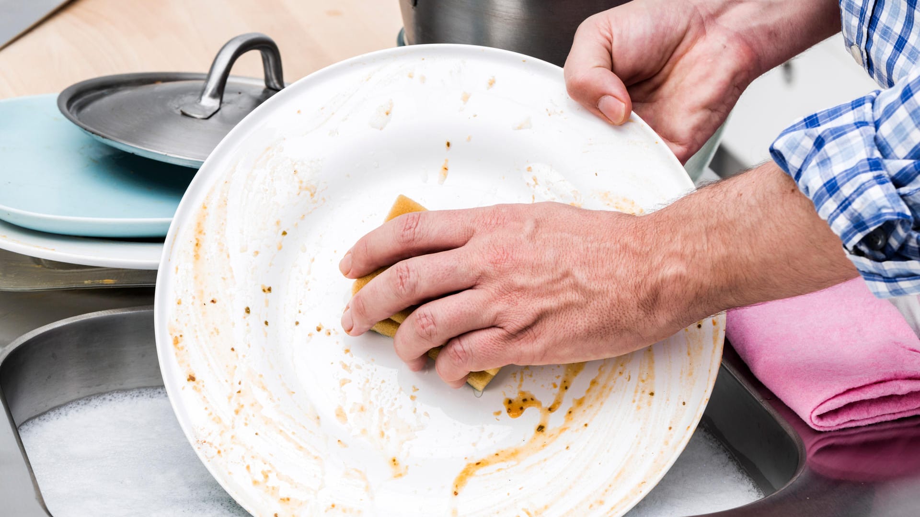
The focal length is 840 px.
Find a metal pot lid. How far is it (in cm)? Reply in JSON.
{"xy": [174, 104], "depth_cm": 55.3}
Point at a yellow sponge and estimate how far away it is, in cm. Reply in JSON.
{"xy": [403, 315], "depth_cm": 44.0}
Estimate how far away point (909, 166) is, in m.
0.32
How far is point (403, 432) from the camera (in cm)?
43.9
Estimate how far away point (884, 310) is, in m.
0.47
